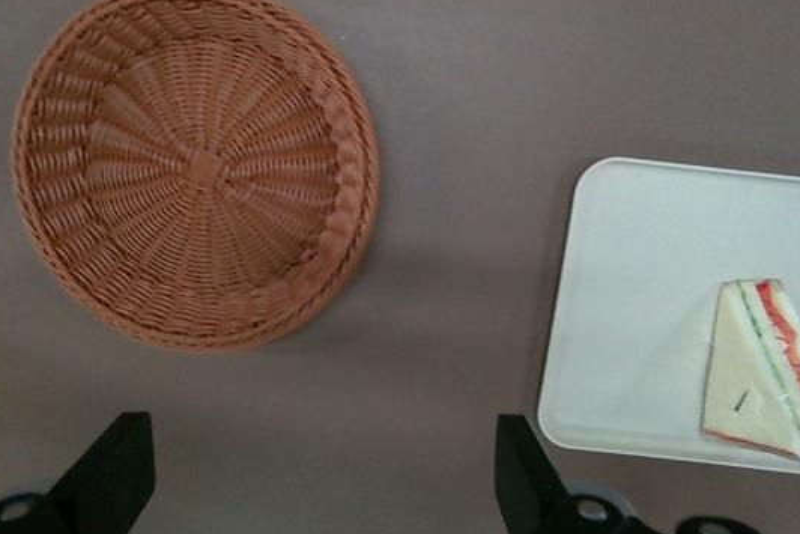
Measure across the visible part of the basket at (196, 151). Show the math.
Real span ≈ 29.0 cm
Edges: (12, 164), (378, 164)
Span in pixels = 378 − 12 = 366 px
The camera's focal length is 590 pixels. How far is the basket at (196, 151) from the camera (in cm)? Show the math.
Distance from the camera = focal length × real span / span in pixels = 590 × 29.0 / 366 = 46.7 cm
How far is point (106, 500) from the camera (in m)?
0.121
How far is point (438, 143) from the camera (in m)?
0.498
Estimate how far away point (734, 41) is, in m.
0.475
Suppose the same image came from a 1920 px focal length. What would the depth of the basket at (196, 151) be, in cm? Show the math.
Distance from the camera = focal length × real span / span in pixels = 1920 × 29.0 / 366 = 152.1 cm
